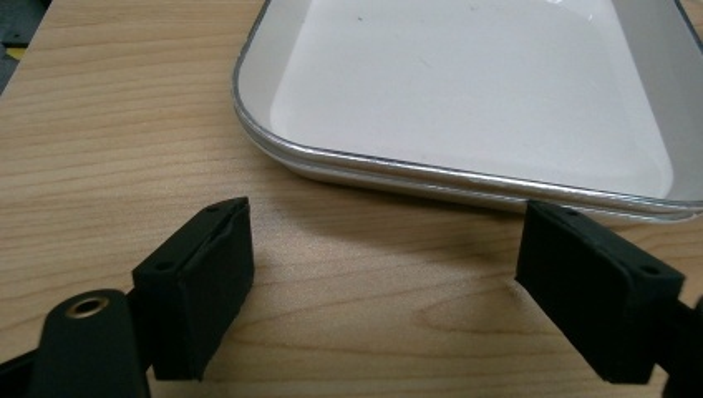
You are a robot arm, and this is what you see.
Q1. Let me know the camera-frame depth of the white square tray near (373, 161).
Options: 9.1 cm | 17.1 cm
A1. 9.1 cm

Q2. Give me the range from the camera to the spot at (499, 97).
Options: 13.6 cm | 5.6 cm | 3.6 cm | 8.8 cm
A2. 13.6 cm

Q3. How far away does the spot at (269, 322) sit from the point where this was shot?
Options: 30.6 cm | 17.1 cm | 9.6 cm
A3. 9.6 cm

